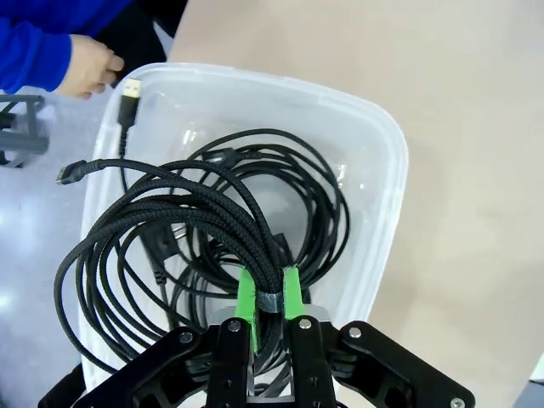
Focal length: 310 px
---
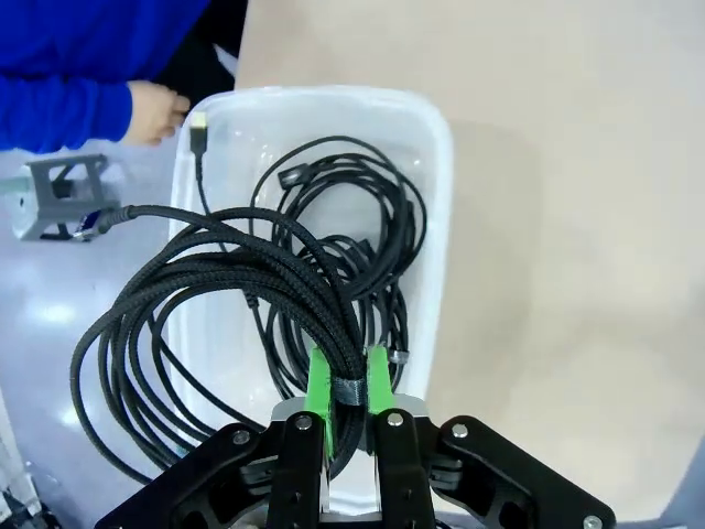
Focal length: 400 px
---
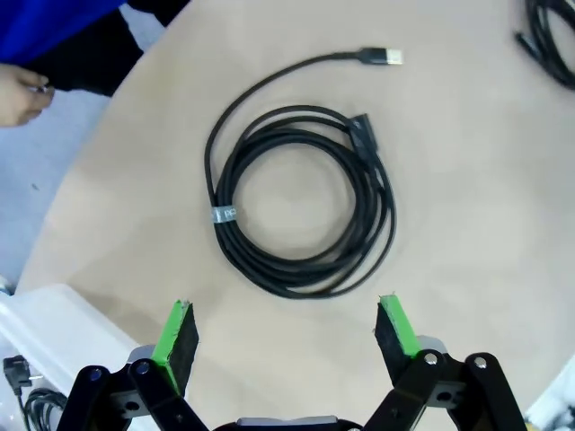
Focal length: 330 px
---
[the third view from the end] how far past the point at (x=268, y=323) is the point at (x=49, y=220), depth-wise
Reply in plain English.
Subtracting the depth of the point at (x=268, y=323) from that of the point at (x=49, y=220) gives 119.9 cm.
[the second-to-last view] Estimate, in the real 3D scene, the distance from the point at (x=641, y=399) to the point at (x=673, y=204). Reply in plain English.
The real-world distance between the point at (x=641, y=399) and the point at (x=673, y=204) is approximately 20.7 cm.
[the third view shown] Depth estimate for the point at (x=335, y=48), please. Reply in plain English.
The camera depth at the point at (x=335, y=48) is 23.6 cm.
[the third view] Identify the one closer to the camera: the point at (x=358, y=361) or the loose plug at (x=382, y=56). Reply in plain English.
In the depth comparison of the point at (x=358, y=361) and the loose plug at (x=382, y=56), the closer one is the loose plug at (x=382, y=56).
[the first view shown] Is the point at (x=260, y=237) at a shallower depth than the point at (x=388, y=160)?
Yes.
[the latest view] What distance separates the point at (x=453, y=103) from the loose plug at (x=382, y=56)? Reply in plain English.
The real-world distance between the point at (x=453, y=103) and the loose plug at (x=382, y=56) is approximately 7.4 cm.
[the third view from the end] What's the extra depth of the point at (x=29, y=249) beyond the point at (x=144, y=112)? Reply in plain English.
The range offset of the point at (x=29, y=249) beyond the point at (x=144, y=112) is 118.1 cm.
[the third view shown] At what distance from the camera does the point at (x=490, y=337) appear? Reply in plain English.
The distance between the lens and the point at (x=490, y=337) is 27.6 cm.
